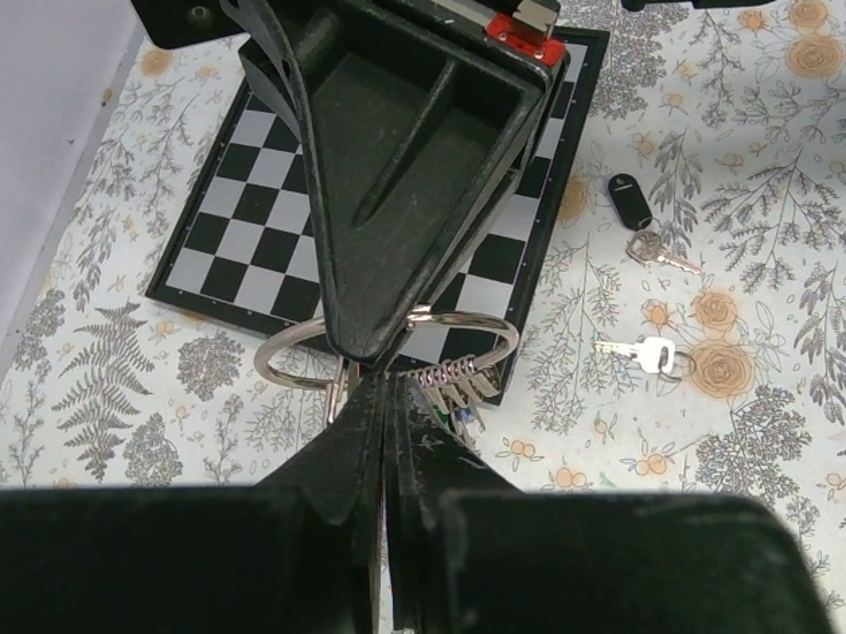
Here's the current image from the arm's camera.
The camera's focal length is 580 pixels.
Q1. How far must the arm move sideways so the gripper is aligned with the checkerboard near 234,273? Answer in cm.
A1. 13.8 centimeters to the left.

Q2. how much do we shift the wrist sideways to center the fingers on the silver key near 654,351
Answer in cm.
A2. 17.8 centimeters to the right.

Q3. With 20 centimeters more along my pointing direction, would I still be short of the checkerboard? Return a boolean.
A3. True

